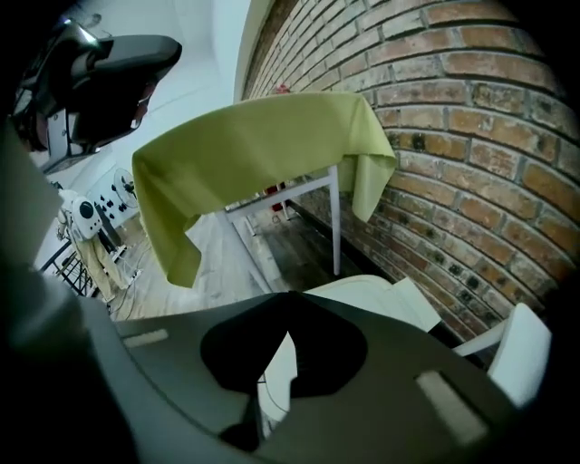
> Camera distance of the spot at pixel (183, 128)?
(1) 11.2 centimetres
(2) 18.8 centimetres
2
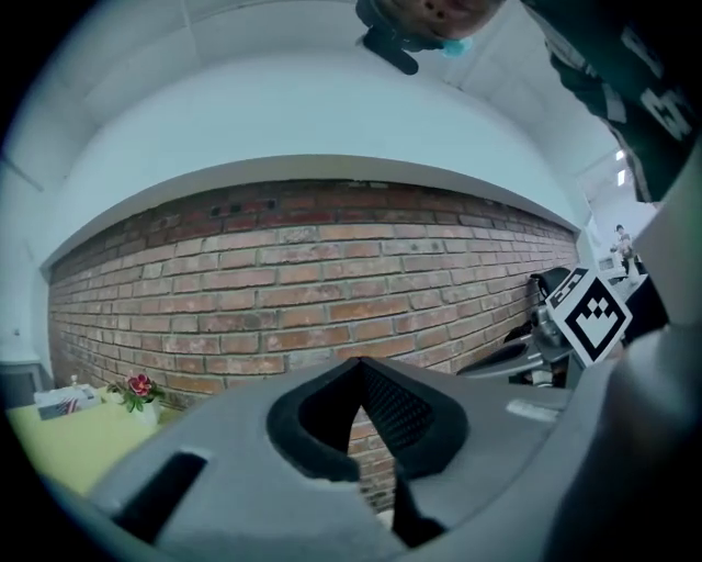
> Camera distance of the spot at pixel (452, 347)?
(1) 202.8 centimetres
(2) 46.9 centimetres
(3) 97.6 centimetres
(4) 22.6 centimetres
2
